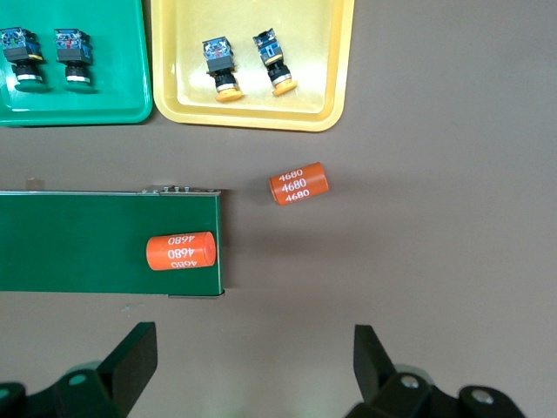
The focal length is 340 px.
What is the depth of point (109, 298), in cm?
58.2
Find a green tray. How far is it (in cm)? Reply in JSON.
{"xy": [68, 241], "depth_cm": 48.1}
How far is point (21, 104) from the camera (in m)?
0.502
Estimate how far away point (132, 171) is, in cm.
52.5
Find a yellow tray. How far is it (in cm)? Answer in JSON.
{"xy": [312, 28], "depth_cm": 46.7}
